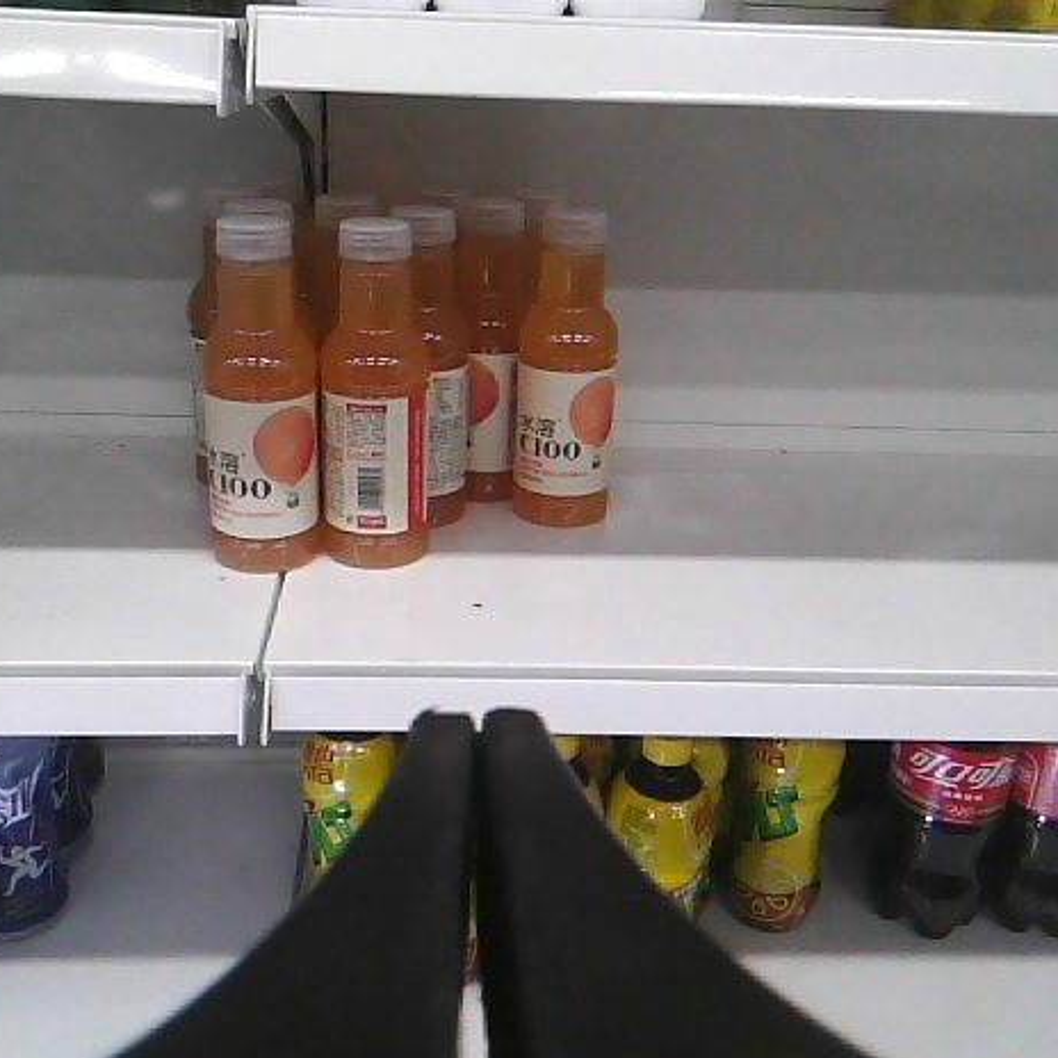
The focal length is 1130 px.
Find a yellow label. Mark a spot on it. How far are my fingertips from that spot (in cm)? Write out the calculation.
Where the fingertips would meet: at (472, 793), depth ≈ 12.0 cm
Yellow label: at (787, 776), depth ≈ 76.0 cm
Ahead = object depth − fingertip depth = 76.0 − 12.0 = 64.0 cm
Right of the fingertips ≈ 21.2 cm
Down from the fingertips ≈ 14.8 cm
Distance = √(ahead² + right² + down²) = √(64.0² + 21.2² + 14.8²) = 69.0 cm
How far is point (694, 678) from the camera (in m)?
0.572
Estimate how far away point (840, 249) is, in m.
0.834
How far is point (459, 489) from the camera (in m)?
0.731
